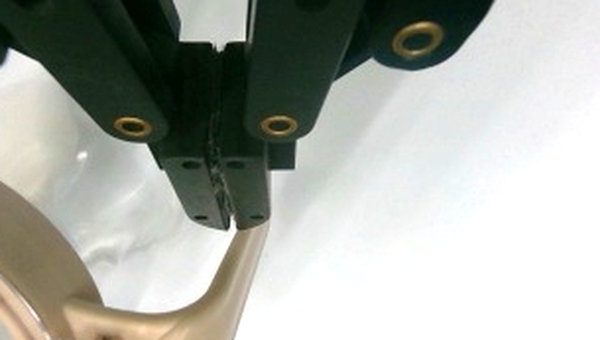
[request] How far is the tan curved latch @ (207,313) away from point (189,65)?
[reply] ~55 millimeters
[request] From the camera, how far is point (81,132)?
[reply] ~154 millimeters
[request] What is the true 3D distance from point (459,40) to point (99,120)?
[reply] ~59 millimeters
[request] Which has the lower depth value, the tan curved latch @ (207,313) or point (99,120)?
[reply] point (99,120)
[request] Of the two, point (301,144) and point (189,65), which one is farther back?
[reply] point (301,144)
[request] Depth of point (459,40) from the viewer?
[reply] ~63 millimeters
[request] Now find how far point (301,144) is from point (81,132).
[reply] ~82 millimeters
